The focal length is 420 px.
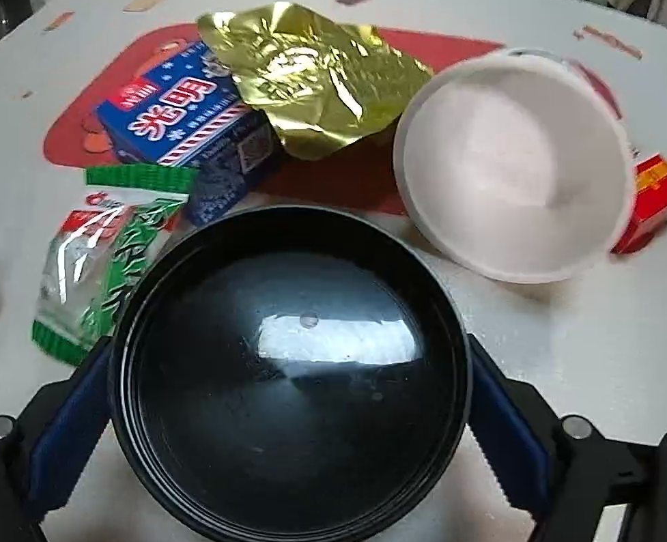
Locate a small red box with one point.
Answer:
(654, 200)

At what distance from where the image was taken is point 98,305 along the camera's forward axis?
13.3 centimetres

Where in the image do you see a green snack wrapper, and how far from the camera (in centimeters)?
(97, 268), 13.6 centimeters

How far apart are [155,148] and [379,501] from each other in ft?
0.49

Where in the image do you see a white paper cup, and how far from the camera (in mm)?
(514,166), 157 mm

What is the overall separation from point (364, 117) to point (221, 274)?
7.4 centimetres

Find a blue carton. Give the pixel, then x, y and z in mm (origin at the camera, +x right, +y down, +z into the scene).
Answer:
(186, 118), at (-62, -65, 164)

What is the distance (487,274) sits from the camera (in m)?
0.16

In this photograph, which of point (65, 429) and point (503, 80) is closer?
point (65, 429)

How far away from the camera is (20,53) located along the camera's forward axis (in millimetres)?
308

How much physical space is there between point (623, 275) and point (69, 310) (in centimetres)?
23.3

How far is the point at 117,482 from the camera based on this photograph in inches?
4.85

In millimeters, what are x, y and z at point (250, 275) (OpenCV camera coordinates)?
(-24, 1, 119)

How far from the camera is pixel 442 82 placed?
0.12 metres

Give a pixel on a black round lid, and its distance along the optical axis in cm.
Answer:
(292,405), 10.7 cm

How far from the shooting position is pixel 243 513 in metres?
0.09

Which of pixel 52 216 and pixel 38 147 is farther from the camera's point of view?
pixel 38 147

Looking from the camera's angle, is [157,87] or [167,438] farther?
[157,87]

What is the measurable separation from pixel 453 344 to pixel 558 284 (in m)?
0.08

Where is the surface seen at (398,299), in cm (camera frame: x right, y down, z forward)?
(1.8, 0.8, 11.7)

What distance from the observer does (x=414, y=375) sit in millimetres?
109

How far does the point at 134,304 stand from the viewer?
0.349ft
